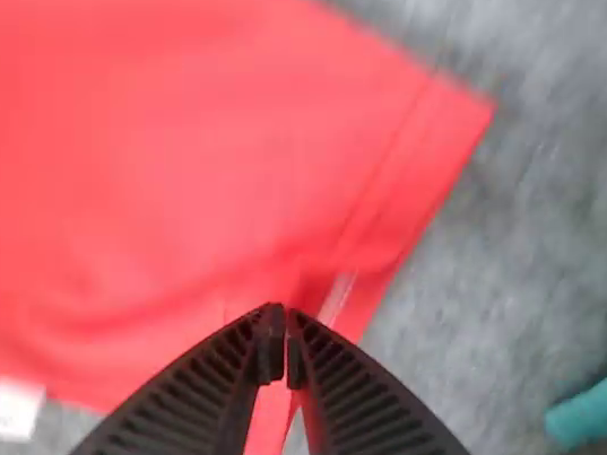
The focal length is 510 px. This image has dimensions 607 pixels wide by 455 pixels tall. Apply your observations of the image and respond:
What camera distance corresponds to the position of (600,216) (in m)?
0.176

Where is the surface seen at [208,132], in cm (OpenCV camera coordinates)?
(-3.2, -3.2, 17.3)

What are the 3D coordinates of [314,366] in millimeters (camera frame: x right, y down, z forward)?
(2, 30, 111)

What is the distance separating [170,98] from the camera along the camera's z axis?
0.554 ft

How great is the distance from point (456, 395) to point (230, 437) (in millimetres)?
124

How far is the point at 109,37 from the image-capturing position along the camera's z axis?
0.534ft

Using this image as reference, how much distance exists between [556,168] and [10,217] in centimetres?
18.6

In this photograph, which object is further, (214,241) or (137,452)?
(214,241)

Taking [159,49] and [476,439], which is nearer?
[159,49]

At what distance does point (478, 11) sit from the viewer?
161 millimetres

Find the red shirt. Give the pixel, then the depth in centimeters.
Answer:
[150, 168], 17.6 centimeters

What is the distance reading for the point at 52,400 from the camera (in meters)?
0.198

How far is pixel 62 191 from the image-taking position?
17.7 cm

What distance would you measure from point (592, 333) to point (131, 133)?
0.180m

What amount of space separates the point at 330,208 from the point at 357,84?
40mm

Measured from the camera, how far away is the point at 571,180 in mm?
173

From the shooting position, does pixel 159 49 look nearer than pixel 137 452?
No

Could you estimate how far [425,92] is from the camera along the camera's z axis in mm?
161
